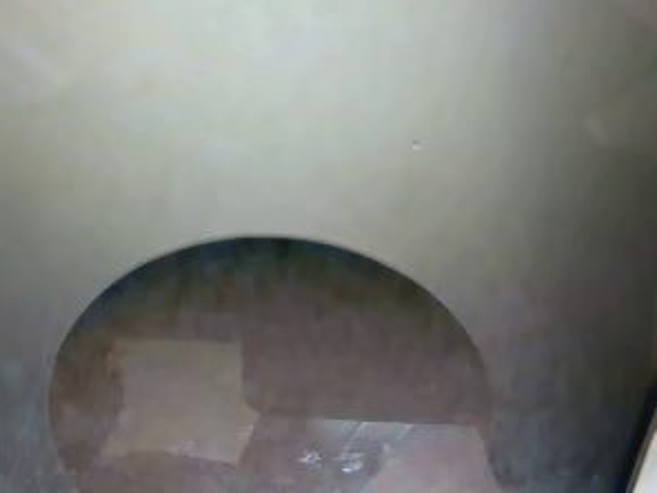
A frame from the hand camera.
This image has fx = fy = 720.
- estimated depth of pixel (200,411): 3.0 inches.
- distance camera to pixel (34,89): 2.5 inches.
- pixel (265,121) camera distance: 2.6 inches.
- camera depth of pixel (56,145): 2.6 inches.
